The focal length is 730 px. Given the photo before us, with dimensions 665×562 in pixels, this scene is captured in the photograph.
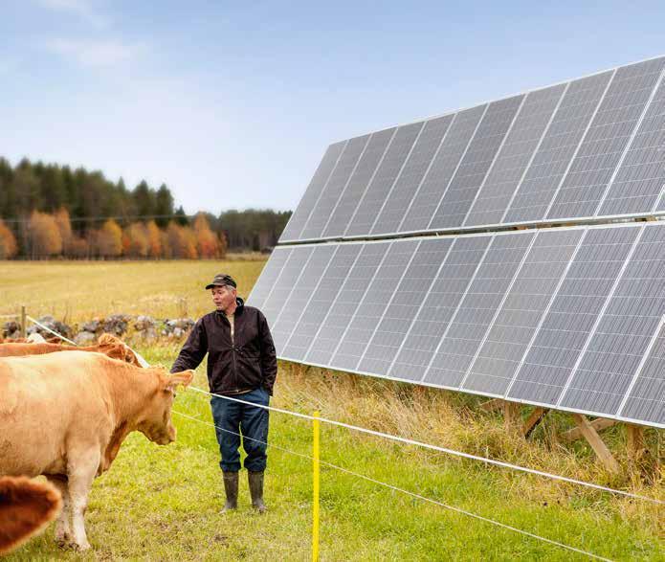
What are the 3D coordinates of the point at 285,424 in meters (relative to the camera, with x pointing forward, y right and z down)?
(11.23, -0.73, 2.22)

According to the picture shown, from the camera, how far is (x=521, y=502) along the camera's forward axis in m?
7.38

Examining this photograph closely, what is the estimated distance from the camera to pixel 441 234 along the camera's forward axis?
12.5 m

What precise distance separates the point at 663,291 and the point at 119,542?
20.9ft

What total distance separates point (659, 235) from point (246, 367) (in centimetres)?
512

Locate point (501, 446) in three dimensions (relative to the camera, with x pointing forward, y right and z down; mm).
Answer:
(8812, 2056, 2010)

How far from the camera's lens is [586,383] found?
807 centimetres

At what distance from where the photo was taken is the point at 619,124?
10391mm

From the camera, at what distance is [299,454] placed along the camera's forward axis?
9039 millimetres

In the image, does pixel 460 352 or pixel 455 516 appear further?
pixel 460 352

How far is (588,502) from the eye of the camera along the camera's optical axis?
7422 millimetres

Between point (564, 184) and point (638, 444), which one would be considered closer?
point (638, 444)

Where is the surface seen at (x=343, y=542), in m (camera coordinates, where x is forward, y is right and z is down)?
(6.87, 0.11, 2.47)

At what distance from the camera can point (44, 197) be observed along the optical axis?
196 ft

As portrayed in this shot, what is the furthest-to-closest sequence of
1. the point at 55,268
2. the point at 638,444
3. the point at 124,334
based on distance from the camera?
the point at 55,268 → the point at 124,334 → the point at 638,444

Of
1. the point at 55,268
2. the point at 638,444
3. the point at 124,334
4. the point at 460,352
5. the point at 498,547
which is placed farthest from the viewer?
the point at 55,268

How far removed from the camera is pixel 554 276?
951 centimetres

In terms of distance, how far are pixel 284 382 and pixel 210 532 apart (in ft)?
20.6

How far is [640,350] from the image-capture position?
309 inches

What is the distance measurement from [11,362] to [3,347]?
250 centimetres

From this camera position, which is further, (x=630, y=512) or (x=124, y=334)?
(x=124, y=334)

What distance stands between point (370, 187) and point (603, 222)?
20.4 ft

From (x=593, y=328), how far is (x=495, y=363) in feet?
4.38
